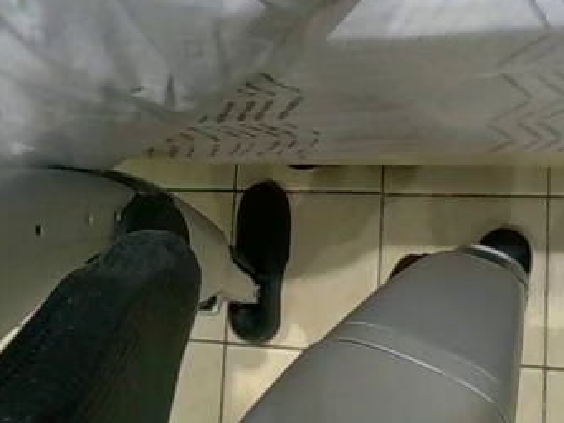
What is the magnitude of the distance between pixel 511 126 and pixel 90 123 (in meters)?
0.256

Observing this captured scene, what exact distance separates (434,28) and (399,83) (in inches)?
2.12

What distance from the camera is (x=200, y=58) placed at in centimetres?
33.8

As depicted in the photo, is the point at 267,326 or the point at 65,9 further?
the point at 267,326

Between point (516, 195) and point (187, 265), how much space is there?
0.648 metres

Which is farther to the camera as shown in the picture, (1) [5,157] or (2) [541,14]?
(1) [5,157]

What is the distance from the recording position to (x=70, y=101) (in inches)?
14.18

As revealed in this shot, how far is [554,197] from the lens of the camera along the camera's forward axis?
68.2 cm

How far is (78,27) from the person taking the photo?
333 millimetres

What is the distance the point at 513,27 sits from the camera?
0.316m

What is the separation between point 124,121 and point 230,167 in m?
0.431

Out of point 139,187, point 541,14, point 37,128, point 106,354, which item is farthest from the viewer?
point 139,187

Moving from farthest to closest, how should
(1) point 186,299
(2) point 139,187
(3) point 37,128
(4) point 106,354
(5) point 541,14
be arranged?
1. (2) point 139,187
2. (3) point 37,128
3. (5) point 541,14
4. (1) point 186,299
5. (4) point 106,354

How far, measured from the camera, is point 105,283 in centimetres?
8.2

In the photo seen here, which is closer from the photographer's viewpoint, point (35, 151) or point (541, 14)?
point (541, 14)

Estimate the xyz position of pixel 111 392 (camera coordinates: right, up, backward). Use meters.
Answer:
(-0.017, -0.018, -0.070)

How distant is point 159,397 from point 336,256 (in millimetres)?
676

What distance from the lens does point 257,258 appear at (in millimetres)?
762

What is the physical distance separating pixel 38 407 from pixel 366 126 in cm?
39.9

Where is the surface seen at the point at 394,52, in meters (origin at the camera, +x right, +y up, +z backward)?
(0.059, 0.084, -0.349)

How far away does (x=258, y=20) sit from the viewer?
12.62 inches

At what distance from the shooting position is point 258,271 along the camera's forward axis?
0.760 meters

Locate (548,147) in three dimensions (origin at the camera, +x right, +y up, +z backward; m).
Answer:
(0.188, 0.045, -0.458)
